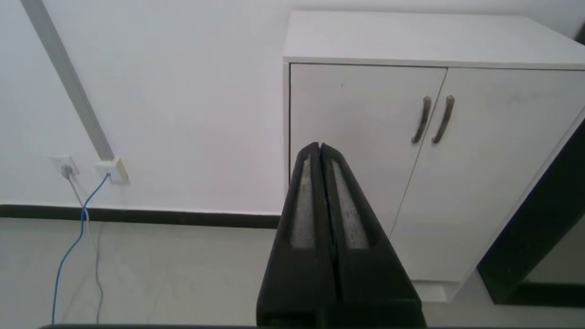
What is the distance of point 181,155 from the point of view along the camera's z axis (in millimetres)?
1043

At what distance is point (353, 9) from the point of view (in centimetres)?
73.2

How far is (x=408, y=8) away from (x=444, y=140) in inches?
13.62

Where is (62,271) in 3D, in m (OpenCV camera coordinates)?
(-0.836, 0.390, 1.126)

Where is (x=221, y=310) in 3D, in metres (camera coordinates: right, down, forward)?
(-0.237, 0.484, 1.028)

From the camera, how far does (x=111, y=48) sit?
812mm

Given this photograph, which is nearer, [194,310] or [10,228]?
[194,310]

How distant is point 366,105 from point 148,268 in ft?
3.288

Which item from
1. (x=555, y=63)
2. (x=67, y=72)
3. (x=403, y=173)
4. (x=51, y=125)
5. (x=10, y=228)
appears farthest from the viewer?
(x=10, y=228)

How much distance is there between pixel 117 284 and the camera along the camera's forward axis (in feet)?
3.577

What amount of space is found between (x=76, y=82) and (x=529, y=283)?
5.072 ft

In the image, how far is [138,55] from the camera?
0.821 meters

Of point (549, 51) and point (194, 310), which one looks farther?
point (194, 310)

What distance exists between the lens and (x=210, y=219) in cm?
123.9

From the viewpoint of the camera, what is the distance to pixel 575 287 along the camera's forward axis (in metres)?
1.045

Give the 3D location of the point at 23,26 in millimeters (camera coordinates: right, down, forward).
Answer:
(-675, -347, 782)

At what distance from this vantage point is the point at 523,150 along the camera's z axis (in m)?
0.609

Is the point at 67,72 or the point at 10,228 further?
the point at 10,228

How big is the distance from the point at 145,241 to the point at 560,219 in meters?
1.325

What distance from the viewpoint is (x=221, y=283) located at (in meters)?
1.094

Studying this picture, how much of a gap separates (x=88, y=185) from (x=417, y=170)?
1.133m

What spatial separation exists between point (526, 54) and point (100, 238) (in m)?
1.428

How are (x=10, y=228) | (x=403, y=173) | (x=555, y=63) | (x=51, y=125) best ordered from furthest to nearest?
(x=10, y=228) → (x=51, y=125) → (x=403, y=173) → (x=555, y=63)
